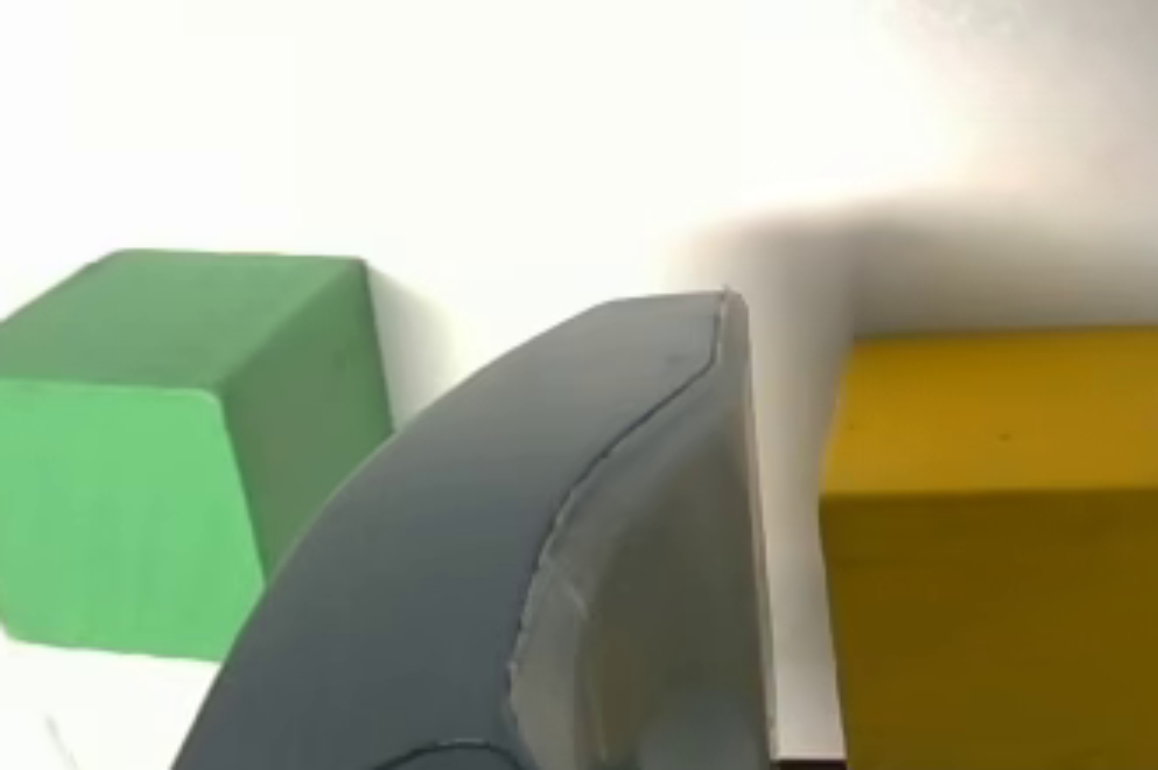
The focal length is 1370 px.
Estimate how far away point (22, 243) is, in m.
0.20
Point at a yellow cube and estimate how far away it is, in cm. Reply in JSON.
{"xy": [1009, 484], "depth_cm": 14.2}
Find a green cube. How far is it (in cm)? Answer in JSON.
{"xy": [148, 432], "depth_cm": 15.7}
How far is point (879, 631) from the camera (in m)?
0.15
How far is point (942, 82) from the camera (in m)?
0.16
